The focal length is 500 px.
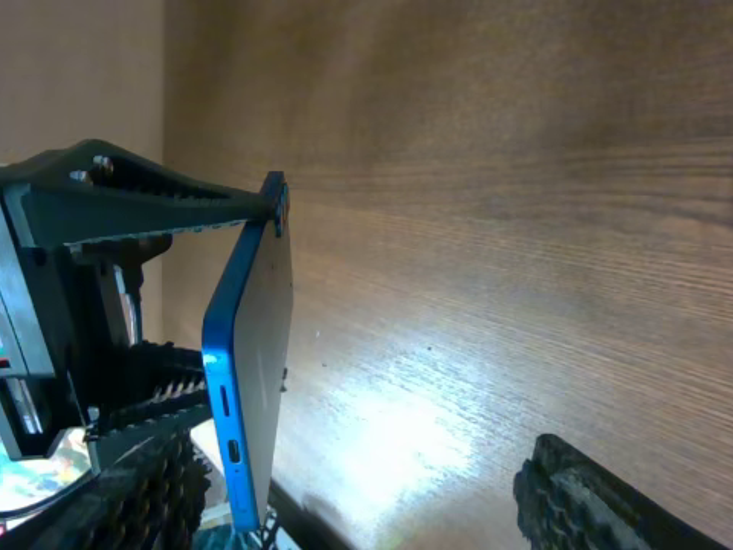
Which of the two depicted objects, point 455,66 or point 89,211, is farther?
point 455,66

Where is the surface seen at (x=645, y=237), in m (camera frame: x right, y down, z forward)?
(0.133, -0.018, 0.235)

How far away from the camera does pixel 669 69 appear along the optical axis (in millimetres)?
223

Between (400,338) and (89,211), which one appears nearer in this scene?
(89,211)

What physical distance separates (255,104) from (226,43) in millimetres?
117

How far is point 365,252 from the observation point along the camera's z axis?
400 millimetres

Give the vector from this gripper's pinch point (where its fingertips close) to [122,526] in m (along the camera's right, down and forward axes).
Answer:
(-0.035, 0.002, -0.024)

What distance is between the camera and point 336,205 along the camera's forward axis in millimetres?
428

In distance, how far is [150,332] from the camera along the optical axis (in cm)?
84.2

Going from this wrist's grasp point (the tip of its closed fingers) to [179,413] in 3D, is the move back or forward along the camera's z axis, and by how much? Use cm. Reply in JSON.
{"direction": "forward", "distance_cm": 10.5}

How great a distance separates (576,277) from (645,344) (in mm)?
47

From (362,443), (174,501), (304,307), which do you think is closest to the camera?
(174,501)

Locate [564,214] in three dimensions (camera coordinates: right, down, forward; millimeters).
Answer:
(107, -32, 266)

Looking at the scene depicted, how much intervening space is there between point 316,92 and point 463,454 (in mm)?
326

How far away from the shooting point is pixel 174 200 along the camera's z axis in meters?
0.17

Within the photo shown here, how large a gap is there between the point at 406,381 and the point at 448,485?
0.08m

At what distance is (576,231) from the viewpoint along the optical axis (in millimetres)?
262

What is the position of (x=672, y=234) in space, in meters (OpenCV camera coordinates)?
(0.140, -0.019, 0.226)

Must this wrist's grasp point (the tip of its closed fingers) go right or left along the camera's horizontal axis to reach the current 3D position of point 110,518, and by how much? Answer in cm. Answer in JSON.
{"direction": "left", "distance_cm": 3.4}

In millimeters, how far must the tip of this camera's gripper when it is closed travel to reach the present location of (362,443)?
338

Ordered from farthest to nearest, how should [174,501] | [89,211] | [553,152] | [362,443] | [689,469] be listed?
[362,443], [553,152], [689,469], [89,211], [174,501]

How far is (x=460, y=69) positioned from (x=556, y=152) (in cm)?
9.3

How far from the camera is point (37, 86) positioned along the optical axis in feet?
2.20

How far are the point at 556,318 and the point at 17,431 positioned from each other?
253 mm

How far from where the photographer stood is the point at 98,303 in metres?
0.21

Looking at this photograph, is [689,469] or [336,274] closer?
[689,469]

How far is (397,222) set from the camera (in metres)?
0.37
